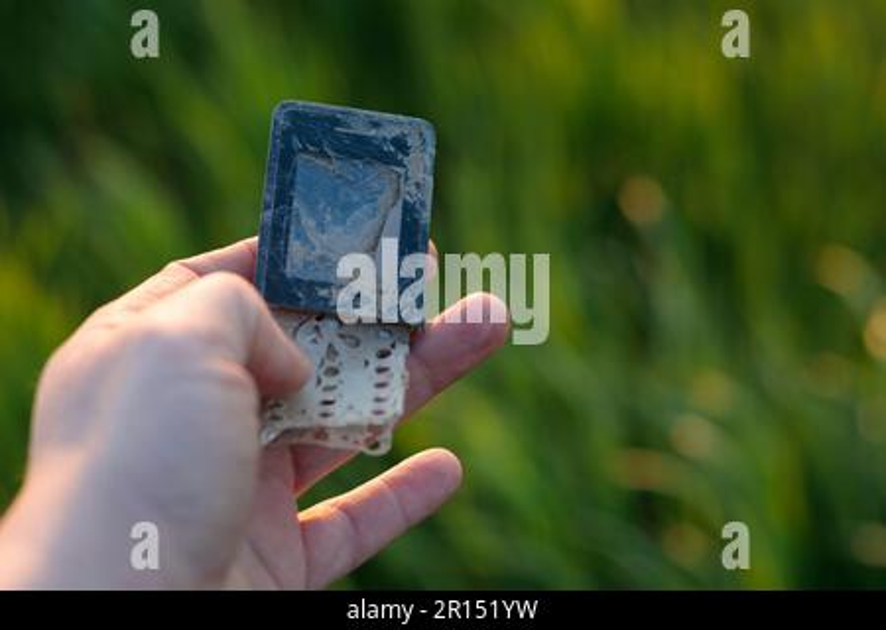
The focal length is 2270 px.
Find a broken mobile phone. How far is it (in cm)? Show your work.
Location: (331, 252)
Opposite edges: (339, 445), (347, 111)
Apparent size = √((347 - 339)² + (445 - 111)²) = 334 px
Real size ≈ 9.0 cm
Distance = focal length · real size / apparent size = 2270 · 9.0 / 334 = 61.2 cm
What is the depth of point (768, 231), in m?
0.801
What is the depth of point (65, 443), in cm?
53.1
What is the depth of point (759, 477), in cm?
69.1
